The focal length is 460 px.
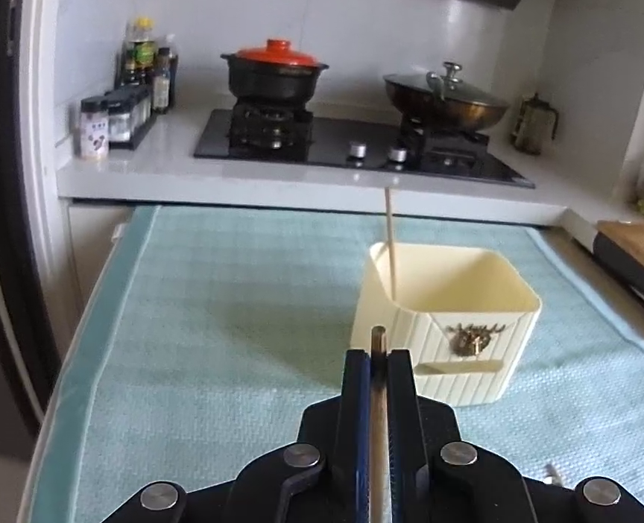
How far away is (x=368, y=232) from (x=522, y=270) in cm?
27.8

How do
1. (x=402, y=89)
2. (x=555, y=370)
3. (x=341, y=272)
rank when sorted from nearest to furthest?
(x=555, y=370) → (x=341, y=272) → (x=402, y=89)

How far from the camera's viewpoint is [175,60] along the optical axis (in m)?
1.127

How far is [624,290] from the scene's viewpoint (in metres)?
0.727

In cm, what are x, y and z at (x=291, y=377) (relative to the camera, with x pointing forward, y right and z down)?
(47.2, -3.4, 12.1)

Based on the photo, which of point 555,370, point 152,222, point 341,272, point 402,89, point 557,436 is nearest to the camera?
point 557,436

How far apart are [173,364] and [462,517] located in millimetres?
443

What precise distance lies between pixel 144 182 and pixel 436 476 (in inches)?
30.54

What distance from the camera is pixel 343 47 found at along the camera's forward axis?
1220 millimetres

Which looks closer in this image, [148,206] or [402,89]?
[148,206]

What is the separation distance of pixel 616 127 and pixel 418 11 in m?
0.656

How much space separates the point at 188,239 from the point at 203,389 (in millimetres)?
314

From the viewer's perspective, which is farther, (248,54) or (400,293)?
(248,54)

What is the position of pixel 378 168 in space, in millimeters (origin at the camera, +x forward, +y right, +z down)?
(910, 112, -187)

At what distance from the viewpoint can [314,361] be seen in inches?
19.64

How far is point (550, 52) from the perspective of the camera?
123.7 centimetres

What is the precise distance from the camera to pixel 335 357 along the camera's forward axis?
0.508 meters

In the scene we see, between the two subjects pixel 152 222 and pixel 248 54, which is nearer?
pixel 152 222

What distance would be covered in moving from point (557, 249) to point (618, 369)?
1.214 feet

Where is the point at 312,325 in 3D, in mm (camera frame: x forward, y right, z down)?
(553, -12, 77)

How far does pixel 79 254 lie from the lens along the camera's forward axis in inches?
31.79

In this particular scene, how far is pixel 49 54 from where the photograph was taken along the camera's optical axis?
592 millimetres

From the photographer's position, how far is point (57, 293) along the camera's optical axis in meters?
0.773
